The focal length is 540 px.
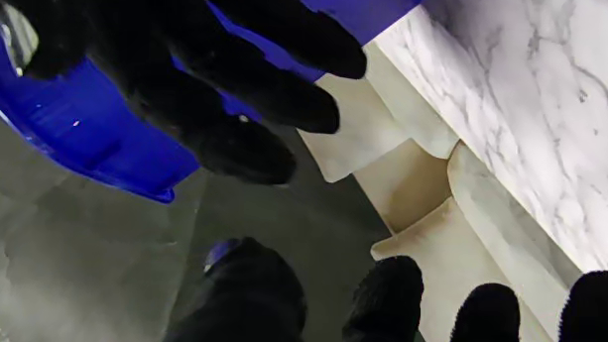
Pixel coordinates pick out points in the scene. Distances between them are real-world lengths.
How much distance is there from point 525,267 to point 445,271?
112 millimetres

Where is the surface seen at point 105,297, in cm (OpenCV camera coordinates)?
(-26.7, 17.9, 81.6)

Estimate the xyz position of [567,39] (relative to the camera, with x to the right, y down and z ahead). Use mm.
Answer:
(134, -68, 262)

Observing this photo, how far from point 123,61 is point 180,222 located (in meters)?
0.661

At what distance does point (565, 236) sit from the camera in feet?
1.384

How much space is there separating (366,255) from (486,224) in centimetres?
17.9

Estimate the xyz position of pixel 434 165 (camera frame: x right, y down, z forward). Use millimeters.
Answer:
(203, -10, 822)

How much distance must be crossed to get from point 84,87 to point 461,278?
22.54 inches

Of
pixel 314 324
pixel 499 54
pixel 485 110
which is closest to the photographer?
pixel 499 54

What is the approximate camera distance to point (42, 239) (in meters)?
0.898

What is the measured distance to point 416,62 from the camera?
0.541 meters

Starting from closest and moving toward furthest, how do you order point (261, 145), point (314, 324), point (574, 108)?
point (261, 145) < point (574, 108) < point (314, 324)

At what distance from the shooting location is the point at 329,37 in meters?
0.235

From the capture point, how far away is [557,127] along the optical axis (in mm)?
329

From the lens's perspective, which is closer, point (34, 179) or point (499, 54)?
point (499, 54)

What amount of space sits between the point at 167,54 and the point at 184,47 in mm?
15

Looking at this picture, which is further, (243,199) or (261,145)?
(243,199)

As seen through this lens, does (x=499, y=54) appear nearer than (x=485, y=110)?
Yes

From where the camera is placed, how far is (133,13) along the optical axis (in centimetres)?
20.5

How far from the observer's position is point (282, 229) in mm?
810

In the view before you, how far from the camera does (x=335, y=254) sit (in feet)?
2.566

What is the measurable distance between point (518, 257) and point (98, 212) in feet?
2.039

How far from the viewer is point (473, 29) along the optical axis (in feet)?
1.202
